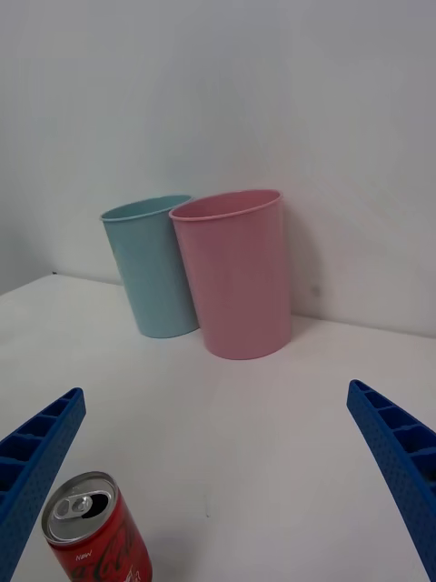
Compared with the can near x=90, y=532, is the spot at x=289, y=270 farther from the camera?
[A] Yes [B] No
A
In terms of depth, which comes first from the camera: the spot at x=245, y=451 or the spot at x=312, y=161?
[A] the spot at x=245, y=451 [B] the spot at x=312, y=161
A
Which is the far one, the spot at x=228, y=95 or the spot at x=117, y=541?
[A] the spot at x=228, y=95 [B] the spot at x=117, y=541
A
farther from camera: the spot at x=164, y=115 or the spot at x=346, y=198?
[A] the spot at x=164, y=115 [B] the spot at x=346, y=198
A
